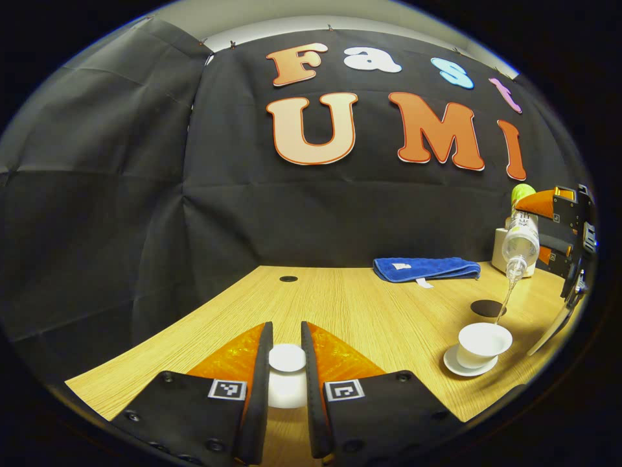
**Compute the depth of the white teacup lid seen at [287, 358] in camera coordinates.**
3.8 in.

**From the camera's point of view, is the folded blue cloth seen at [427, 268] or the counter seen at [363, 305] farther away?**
The folded blue cloth.

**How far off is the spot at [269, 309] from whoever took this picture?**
15.9 in.

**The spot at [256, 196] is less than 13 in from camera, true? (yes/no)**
No.

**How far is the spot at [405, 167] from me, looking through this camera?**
24.4 in.

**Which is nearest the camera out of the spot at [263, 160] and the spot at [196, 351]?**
The spot at [196, 351].

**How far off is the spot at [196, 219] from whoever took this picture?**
25.5 in.

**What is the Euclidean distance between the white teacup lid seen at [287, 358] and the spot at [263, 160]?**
28.5 in.

